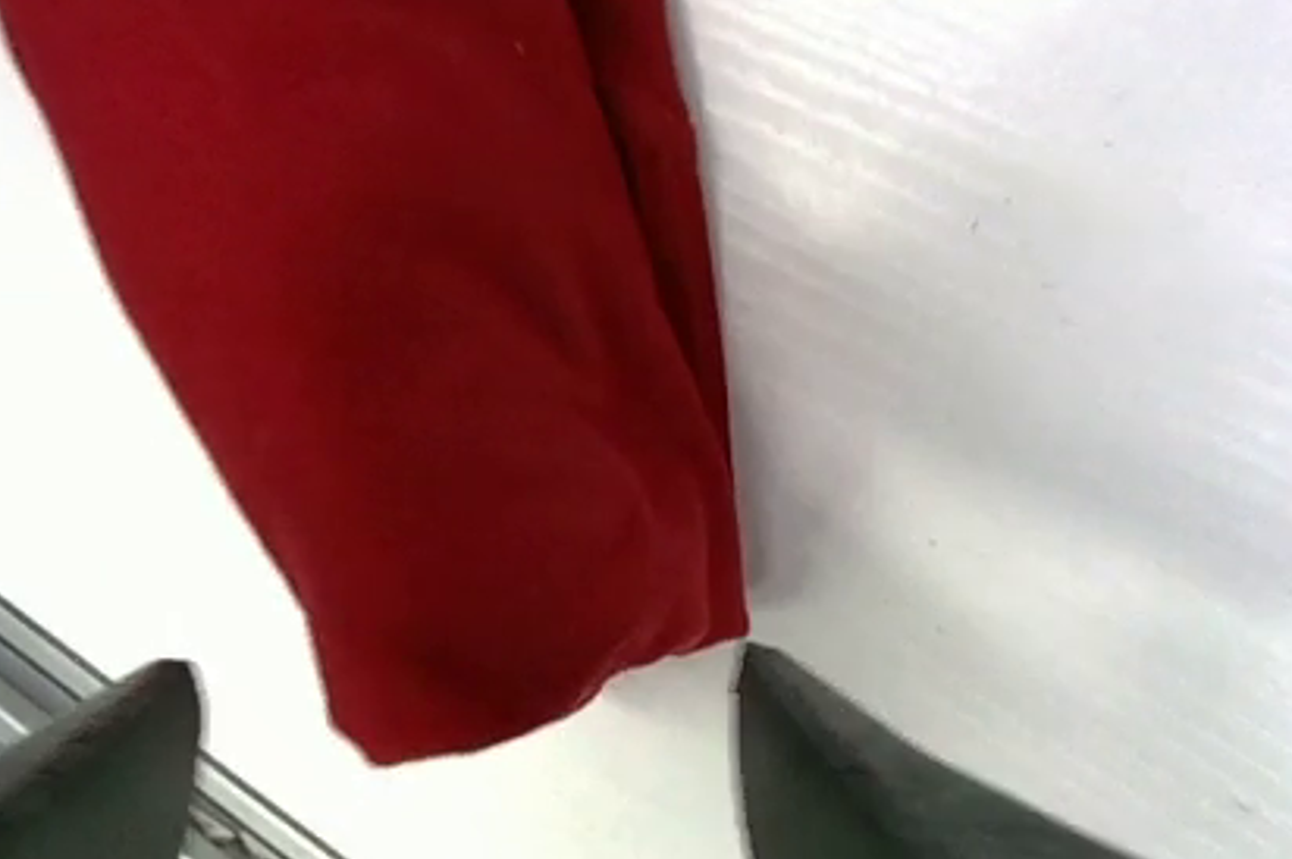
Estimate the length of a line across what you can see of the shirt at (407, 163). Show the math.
Real size ~ 9.8 cm
Edge pixels: (117, 289), (672, 49)
Apparent size = sqrt((672 - 117)**2 + (289 - 49)**2) = 605 px
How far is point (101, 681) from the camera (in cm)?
34.4
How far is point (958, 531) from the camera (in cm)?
20.4
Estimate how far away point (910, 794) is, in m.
0.10
